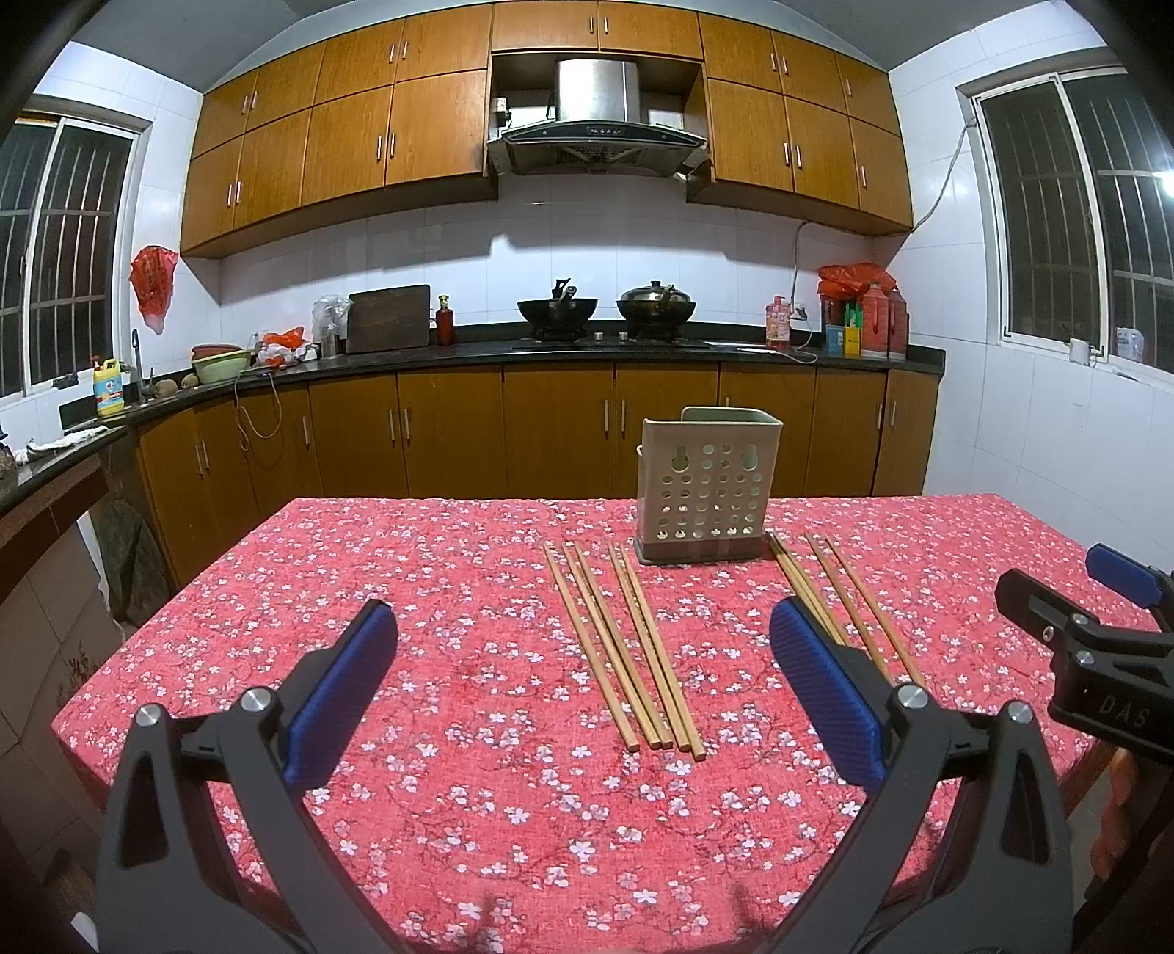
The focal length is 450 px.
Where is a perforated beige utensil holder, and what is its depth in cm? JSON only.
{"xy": [706, 465], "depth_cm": 40.4}
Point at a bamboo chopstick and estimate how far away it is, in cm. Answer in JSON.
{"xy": [572, 610], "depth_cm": 35.9}
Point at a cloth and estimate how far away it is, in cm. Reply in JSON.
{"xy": [486, 806], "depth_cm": 18.7}
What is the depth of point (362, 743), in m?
0.216
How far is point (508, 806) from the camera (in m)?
0.189
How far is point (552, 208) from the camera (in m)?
1.801
